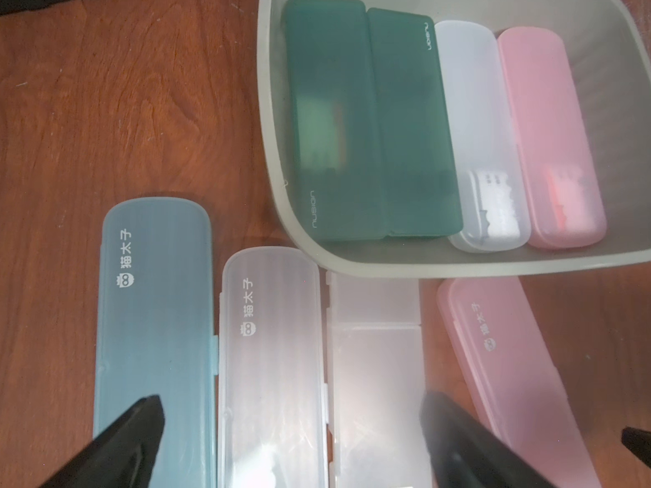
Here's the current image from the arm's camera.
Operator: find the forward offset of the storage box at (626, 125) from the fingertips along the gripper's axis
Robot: 21.7 centimetres.
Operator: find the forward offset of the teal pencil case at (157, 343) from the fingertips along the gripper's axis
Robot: 8.2 centimetres.
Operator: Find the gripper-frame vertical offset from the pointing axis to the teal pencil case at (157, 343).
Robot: Down: 5.7 centimetres.
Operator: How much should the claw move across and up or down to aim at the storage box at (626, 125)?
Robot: Right: 31.0 centimetres and up: 6.5 centimetres.
